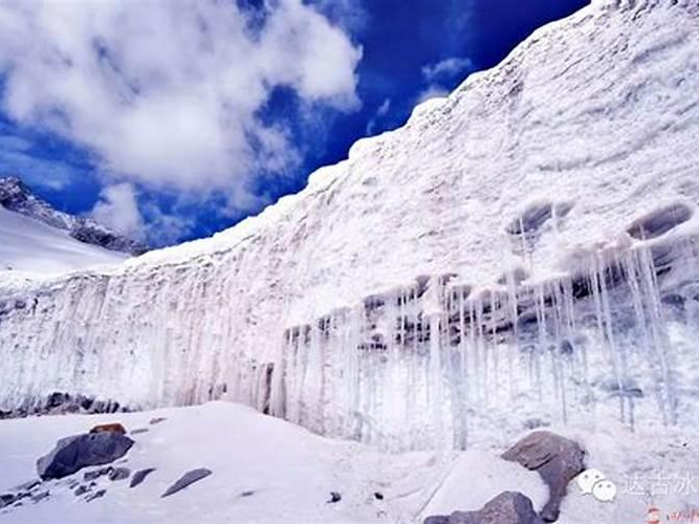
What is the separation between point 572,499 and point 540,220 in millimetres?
5271

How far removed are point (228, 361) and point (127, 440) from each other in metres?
4.36

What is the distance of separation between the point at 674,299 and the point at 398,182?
25.5ft

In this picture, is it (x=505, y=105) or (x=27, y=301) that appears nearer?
(x=505, y=105)

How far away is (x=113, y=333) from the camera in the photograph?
2187 cm

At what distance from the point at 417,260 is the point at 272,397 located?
6.01 metres

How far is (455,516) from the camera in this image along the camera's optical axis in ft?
27.1

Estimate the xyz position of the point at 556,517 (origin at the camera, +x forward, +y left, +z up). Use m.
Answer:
(7.82, -2.97, -3.66)

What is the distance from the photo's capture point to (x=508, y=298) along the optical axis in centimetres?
1106

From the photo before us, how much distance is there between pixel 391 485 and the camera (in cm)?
1063

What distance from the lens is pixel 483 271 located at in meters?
11.7

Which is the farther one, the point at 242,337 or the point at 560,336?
the point at 242,337

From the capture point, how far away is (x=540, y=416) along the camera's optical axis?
9.89 meters

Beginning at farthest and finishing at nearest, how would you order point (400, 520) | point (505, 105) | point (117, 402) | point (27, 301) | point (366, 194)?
point (27, 301) > point (117, 402) > point (366, 194) > point (505, 105) > point (400, 520)

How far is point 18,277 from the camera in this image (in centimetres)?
2724

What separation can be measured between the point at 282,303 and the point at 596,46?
10730mm

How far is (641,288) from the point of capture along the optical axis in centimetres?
900

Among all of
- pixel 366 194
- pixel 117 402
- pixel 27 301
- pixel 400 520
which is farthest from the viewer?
pixel 27 301

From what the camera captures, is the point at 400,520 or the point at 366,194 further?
the point at 366,194

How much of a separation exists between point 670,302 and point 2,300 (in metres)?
27.9

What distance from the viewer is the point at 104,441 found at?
13620 millimetres

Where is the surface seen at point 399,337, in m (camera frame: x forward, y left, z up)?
(13.01, -1.19, -1.80)

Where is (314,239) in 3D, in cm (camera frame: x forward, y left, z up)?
(1683, 106, 69)
